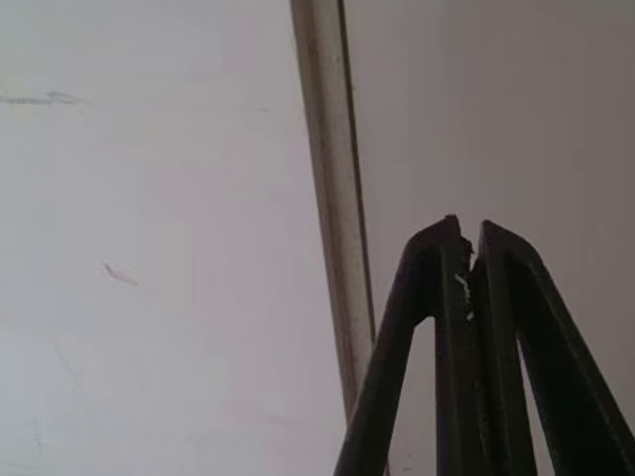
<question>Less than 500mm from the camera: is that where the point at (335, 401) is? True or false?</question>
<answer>False.</answer>
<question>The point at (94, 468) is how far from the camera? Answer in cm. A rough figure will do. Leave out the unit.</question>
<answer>113</answer>
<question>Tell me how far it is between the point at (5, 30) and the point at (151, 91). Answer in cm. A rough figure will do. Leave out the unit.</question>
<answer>13</answer>
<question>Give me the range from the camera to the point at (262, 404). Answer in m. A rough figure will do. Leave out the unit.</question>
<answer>0.97</answer>
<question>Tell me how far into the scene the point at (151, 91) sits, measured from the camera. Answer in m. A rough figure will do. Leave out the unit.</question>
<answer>0.75</answer>
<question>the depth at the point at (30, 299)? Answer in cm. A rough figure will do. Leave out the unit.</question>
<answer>95</answer>
